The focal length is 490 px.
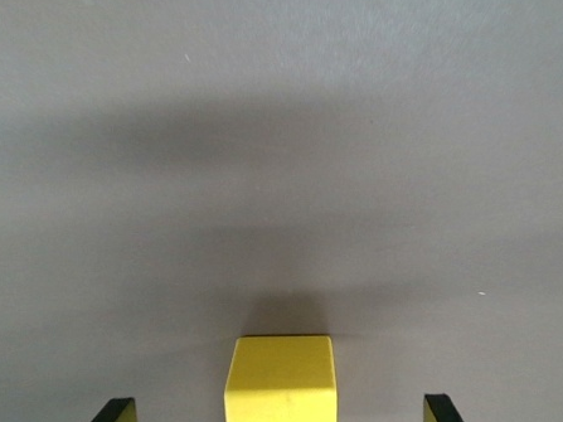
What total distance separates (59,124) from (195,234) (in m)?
0.08

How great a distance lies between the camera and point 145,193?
23.6 cm

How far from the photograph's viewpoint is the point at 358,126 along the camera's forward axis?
22.2 cm

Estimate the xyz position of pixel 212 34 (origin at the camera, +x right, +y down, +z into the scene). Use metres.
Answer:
(-0.030, -0.076, 0.215)

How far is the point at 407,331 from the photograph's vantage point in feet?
0.82

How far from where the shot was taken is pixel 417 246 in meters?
0.24

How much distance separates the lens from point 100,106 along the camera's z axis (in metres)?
0.23

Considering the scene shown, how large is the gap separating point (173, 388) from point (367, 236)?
0.13 m

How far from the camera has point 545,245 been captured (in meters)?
0.23

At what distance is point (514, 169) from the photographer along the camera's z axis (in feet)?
0.73

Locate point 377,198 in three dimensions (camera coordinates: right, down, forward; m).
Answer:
(0.046, -0.006, 0.231)

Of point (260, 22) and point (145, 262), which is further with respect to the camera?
point (145, 262)

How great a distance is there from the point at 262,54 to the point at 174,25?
3.9cm

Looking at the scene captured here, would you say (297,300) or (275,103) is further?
(297,300)

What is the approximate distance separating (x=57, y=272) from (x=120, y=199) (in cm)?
5.2

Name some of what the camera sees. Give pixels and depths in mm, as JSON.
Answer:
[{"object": "small yellow block", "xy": [280, 406], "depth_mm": 207}]

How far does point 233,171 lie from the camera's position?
231mm
